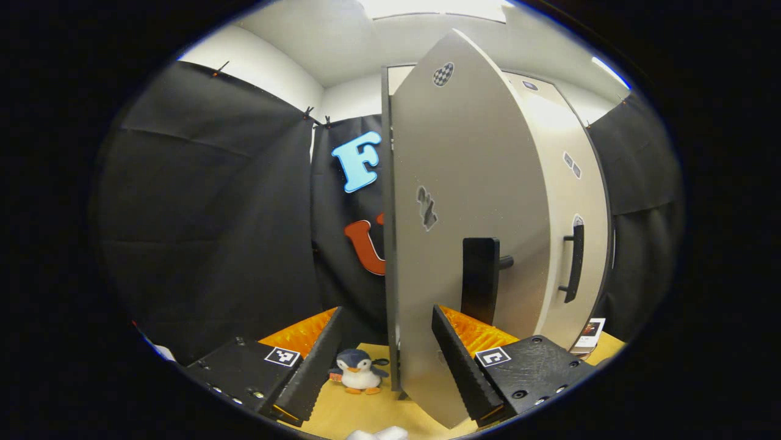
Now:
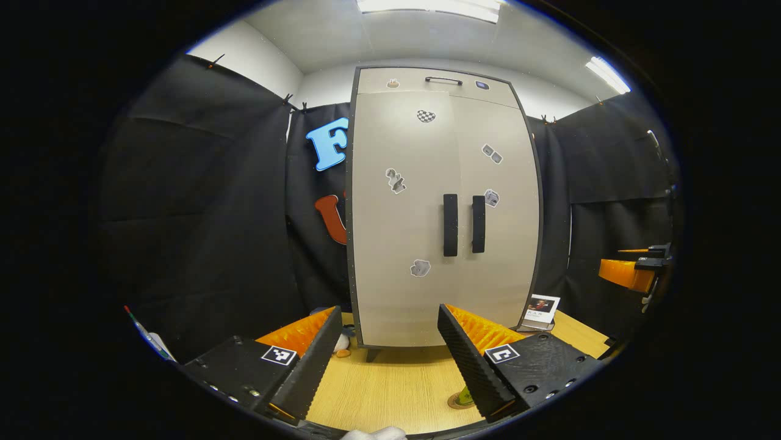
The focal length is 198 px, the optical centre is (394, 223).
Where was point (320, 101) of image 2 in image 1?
[344, 115]
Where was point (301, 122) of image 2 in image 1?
[326, 138]
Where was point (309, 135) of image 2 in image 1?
[334, 152]
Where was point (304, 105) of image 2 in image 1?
[327, 119]
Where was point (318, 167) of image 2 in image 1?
[347, 188]
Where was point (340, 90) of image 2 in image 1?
[366, 103]
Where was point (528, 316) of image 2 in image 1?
[578, 343]
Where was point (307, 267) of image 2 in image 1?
[336, 297]
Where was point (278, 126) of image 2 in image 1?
[300, 142]
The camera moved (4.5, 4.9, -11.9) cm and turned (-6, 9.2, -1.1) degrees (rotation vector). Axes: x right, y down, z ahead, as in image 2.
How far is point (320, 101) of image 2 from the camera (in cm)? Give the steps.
Match in image 1: (344, 115)
Lens distortion: too large to triangulate
Depth ≈ 111.5 cm
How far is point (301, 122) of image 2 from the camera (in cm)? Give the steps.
Match in image 1: (326, 138)
Lens distortion: too large to triangulate
Depth ≈ 97.2 cm
